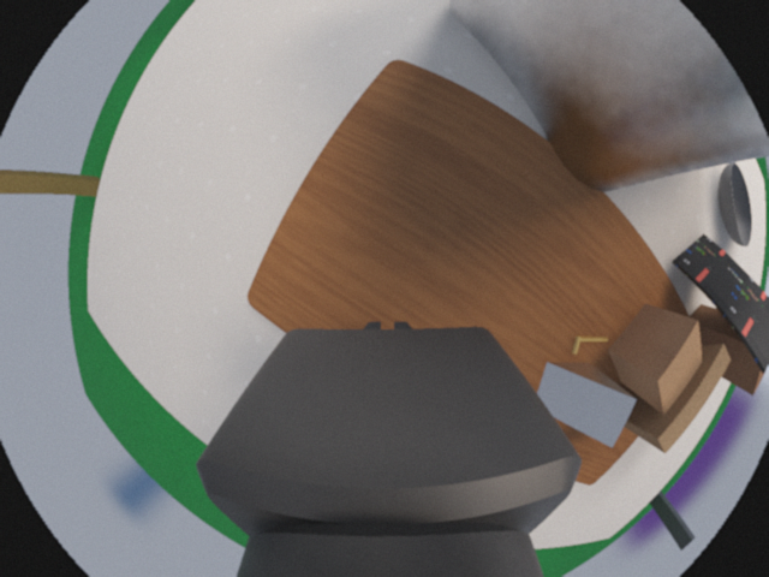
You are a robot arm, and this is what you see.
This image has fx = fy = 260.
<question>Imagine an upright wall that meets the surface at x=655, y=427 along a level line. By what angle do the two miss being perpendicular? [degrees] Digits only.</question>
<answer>62</answer>
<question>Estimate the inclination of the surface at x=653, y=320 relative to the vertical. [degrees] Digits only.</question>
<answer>0</answer>
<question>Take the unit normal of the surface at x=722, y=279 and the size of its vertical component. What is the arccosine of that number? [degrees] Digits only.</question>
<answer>58</answer>
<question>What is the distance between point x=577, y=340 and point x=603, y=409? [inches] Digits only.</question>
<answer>2</answer>
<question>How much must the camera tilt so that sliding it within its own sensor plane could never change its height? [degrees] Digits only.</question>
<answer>11</answer>
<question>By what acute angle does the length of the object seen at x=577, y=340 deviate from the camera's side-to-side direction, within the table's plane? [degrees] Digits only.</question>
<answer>4</answer>
